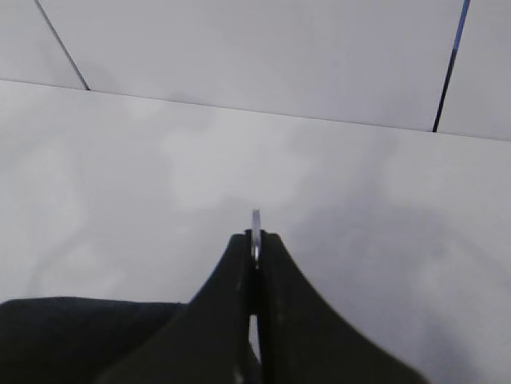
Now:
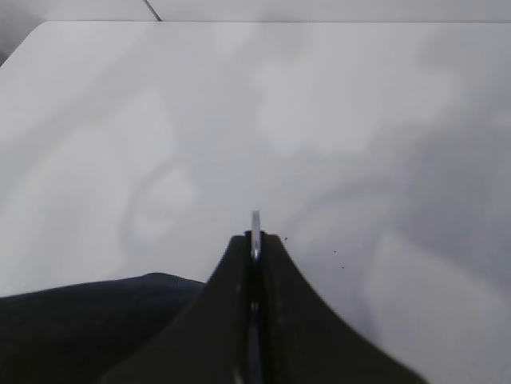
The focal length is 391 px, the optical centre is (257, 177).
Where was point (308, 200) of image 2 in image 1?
hidden
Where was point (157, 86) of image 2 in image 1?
[82, 153]
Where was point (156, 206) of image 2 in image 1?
[83, 284]
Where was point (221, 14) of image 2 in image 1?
[155, 89]
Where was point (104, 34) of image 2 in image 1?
[15, 93]
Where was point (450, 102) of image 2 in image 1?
[374, 186]
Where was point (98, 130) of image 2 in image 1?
[5, 195]
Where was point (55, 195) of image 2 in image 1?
out of view
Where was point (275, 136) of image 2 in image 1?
[218, 209]
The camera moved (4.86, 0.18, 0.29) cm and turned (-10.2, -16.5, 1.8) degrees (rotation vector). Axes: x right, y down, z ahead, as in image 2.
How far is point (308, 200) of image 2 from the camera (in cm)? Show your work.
In image 1: hidden, so can't triangulate
Estimated depth ~ 28.3 cm
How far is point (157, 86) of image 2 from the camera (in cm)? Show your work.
In image 1: (82, 153)
Lens distortion: small
Corrected for the turn = (82, 153) rotated by (10.2, 16.5, -1.8) degrees = (201, 90)
Shift in x = 201 - 157 = 44 px
Pixels from centre = 201 - 257 = -56 px
Depth = (focal length * move right - pixels from centre * move ahead) / shift = (391 * 4.86 - (-56) * 0.29) / 44 = (1900.26 - (-16.24)) / 44 = 1916.5 / 44 = 43.6 cm
